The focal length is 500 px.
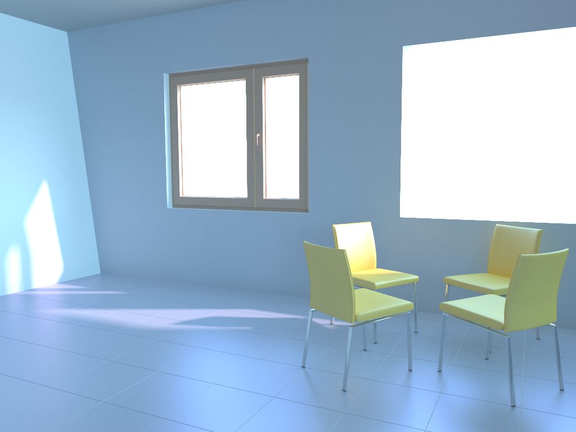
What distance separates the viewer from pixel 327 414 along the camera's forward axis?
7.23 feet

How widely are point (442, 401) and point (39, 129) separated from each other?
4.28 m

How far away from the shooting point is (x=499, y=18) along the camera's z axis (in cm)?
337

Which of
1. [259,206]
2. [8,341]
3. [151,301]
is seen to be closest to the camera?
[8,341]

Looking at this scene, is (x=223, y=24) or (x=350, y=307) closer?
(x=350, y=307)

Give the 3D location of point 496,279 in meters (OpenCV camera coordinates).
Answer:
(1.33, 0.41, 3.17)

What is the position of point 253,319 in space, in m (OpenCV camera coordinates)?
(-0.25, 0.75, 3.60)

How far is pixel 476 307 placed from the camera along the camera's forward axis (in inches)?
99.0

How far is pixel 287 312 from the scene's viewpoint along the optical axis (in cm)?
378

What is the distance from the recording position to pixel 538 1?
3.27 metres

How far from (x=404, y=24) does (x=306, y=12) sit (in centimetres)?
80

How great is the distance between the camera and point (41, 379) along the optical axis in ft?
8.50

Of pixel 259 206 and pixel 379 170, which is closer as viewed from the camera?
pixel 379 170

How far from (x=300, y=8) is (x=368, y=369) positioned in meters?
2.83

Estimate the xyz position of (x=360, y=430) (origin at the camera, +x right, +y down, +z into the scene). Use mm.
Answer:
(300, 889, 2072)

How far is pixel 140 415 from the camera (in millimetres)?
2201

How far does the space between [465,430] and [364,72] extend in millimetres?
2649

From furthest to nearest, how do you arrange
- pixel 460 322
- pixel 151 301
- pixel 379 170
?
pixel 151 301
pixel 379 170
pixel 460 322

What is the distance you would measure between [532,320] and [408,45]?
2.21 metres

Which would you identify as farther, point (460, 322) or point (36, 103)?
point (36, 103)

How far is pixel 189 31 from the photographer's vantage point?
177 inches

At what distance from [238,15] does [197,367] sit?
2956 millimetres

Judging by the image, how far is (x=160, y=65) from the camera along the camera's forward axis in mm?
4661
